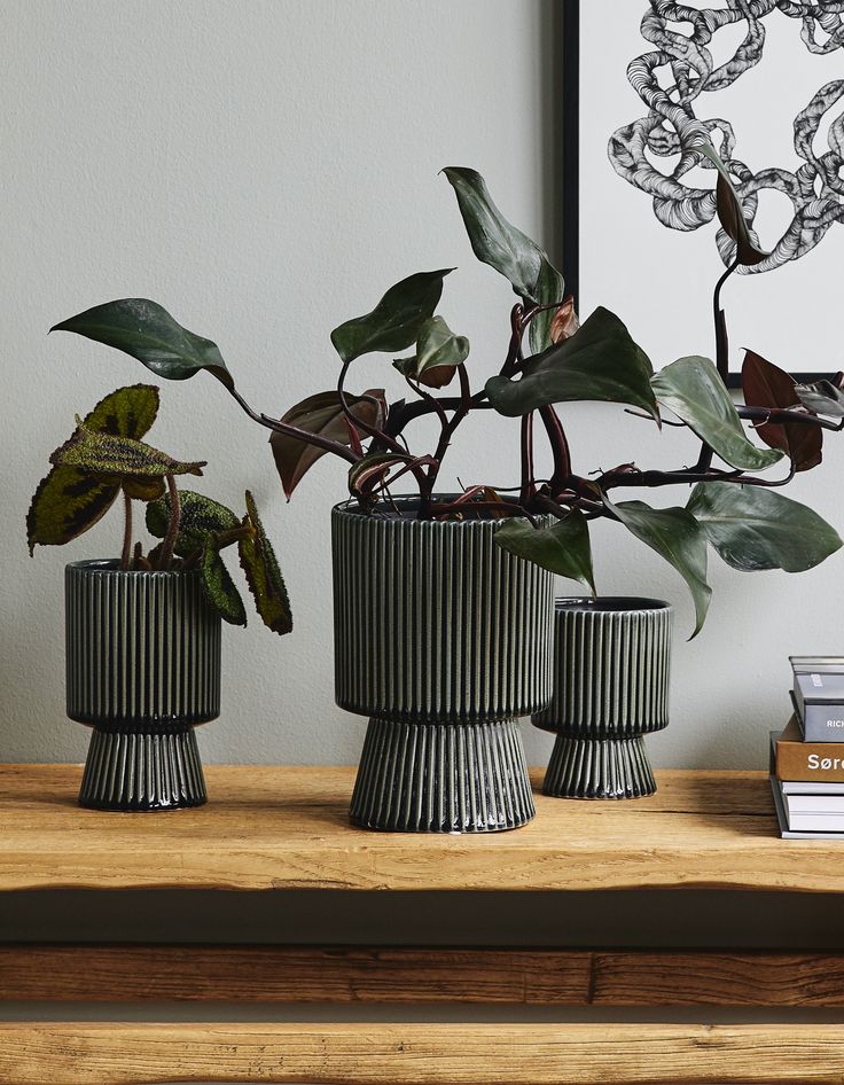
The large fluted ceramic planter at <437, 669> has a depth from the camera of 1.38m.
The longest visible dimension of the large fluted ceramic planter at <437, 669> is 0.27m.
In reality, the large fluted ceramic planter at <437, 669> is 0.17m wide.
At its longest, the fluted pedestal base at <443, 779> measures roughly 0.14m.
